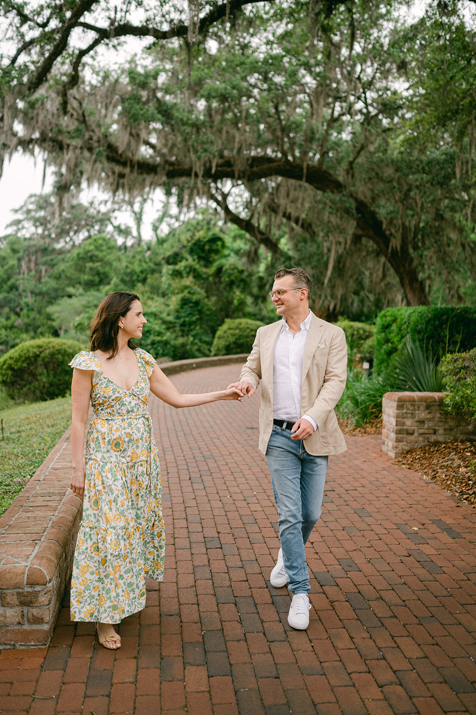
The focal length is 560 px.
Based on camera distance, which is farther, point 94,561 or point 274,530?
point 274,530

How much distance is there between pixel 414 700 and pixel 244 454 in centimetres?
456

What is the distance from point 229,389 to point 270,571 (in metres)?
1.30

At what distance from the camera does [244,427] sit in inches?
346

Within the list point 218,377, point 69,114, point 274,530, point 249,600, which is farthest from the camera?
point 218,377

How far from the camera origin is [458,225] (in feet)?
47.5

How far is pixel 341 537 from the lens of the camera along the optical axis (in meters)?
4.34

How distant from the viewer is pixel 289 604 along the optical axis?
3338 mm

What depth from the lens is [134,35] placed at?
988 cm

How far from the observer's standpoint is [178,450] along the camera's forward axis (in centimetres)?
717

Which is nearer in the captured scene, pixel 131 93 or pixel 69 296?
pixel 131 93

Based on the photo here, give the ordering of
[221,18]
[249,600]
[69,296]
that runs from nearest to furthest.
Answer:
1. [249,600]
2. [221,18]
3. [69,296]

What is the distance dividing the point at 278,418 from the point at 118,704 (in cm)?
159

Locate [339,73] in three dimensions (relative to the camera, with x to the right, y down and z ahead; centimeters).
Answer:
(240, -669, 1312)

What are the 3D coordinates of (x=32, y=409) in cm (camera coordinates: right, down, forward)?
(-405, 102, 1100)

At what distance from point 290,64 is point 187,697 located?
13.2 metres

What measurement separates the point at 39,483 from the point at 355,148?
13185mm

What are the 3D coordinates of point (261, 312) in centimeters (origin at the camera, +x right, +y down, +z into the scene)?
(99, -194, 2380)

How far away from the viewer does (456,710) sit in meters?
2.41

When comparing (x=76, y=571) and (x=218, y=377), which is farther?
(x=218, y=377)

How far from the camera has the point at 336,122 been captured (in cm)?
1488

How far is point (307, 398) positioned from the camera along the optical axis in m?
3.15

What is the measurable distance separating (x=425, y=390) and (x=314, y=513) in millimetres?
4439
